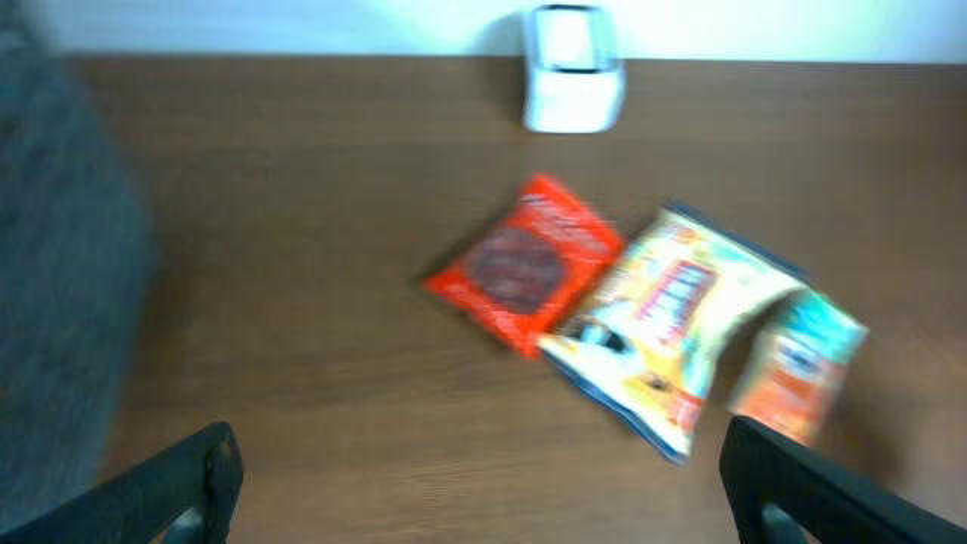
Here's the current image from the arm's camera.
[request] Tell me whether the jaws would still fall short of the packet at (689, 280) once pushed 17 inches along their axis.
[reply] No.
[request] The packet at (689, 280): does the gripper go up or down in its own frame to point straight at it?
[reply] Down.
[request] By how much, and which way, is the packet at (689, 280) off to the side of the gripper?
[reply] Right: 7 inches.
